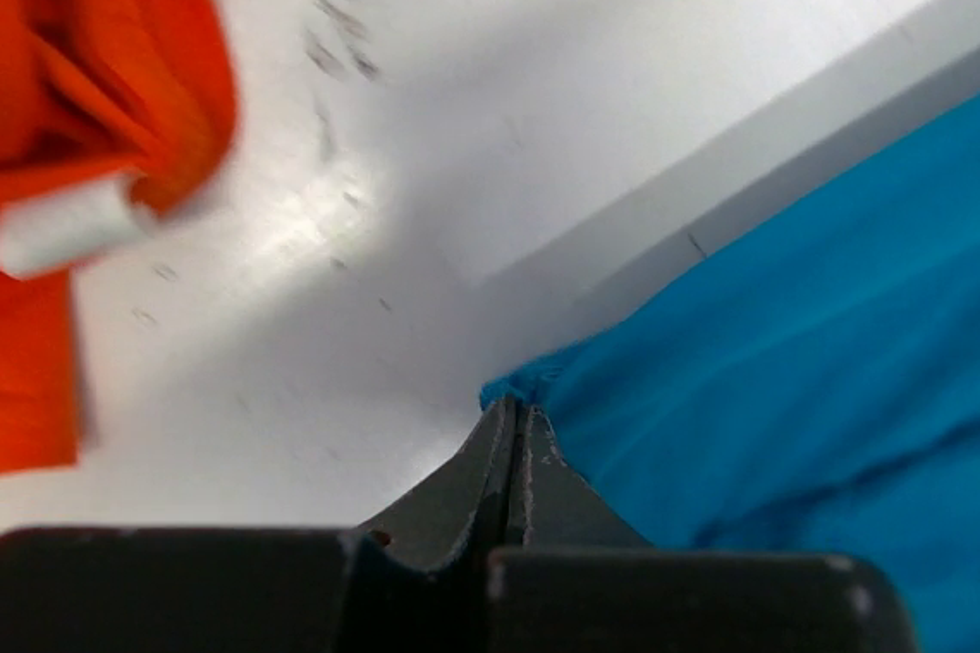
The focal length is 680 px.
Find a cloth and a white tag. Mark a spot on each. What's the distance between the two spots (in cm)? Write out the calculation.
Cloth: pixel (865, 382), depth: about 20.2 cm
White tag: pixel (52, 231), depth: about 12.2 cm
Difference across the image: about 19.0 cm
Depth difference = 20.2 - 12.2 = 8.0 cm
Total distance = sqrt(difference across the image^2 + depth difference^2) = sqrt(19.0^2 + 8.0^2) = 20.6 cm
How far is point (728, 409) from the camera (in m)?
0.20
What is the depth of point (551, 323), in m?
0.18
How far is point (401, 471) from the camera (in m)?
0.19
